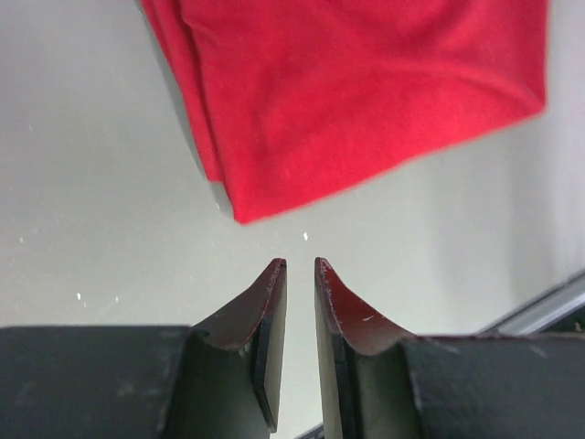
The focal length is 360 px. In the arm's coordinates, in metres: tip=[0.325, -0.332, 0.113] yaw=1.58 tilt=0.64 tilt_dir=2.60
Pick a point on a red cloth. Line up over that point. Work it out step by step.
Red cloth: at (312, 95)
Spot straight below the gripper: (251, 210)
Error right in the image ≈ 0.035 m
Error up in the image ≈ 0.067 m
Image right, in the arm's axes = (cos(yaw), sin(yaw)) = (cos(1.58), sin(1.58)) = (-0.009, 1.000)
Image up, in the arm's axes = (-sin(yaw), cos(yaw)) = (-1.000, -0.009)
Move = error right · image right + error up · image up = 0.035 · (-0.009, 1.000) + 0.067 · (-1.000, -0.009) = (-0.067, 0.034) m
Goal = tip + move = (0.325, -0.332) + (-0.067, 0.034) = (0.258, -0.298) m
Length of the move = √((-0.067)² + 0.034²) = 0.075 m
Already lined up (within 0.02 m)? 0.075 ≥ 0.02, so no
